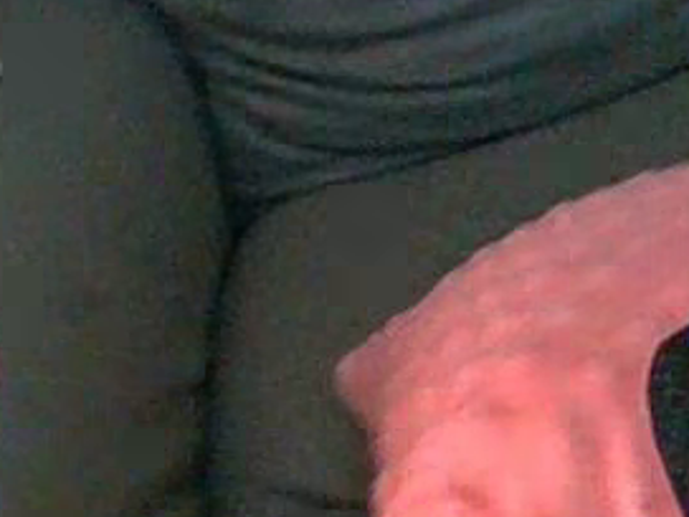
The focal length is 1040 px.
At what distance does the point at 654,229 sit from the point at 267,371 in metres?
0.22

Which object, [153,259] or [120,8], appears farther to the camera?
[120,8]

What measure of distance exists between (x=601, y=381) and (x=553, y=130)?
345mm

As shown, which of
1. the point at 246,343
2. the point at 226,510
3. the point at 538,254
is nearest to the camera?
the point at 538,254

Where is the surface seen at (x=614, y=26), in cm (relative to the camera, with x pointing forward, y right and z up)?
(54.1, 13.7, 11.8)

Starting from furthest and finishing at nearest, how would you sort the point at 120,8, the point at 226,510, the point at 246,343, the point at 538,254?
the point at 120,8 > the point at 246,343 > the point at 226,510 > the point at 538,254

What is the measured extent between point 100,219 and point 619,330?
267 mm

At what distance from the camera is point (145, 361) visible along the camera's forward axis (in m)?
0.41

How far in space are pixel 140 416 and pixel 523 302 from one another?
0.574 ft

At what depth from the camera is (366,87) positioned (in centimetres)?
55.8

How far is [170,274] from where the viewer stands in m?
0.46

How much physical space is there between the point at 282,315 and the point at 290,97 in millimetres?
141

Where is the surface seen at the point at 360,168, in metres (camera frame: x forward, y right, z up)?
(0.579, 0.009, 0.050)

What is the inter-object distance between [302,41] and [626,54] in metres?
0.17

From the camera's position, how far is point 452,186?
542mm

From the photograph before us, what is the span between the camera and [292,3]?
0.55 m

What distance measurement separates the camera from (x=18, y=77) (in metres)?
0.51

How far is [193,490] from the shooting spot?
397mm

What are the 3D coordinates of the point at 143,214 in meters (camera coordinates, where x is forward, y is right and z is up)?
(0.469, -0.093, 0.020)

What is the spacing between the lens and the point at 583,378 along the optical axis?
22.8cm

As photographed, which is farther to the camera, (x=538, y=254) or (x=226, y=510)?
(x=226, y=510)

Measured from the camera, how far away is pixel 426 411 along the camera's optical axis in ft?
0.85

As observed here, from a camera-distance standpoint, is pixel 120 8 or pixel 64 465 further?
pixel 120 8
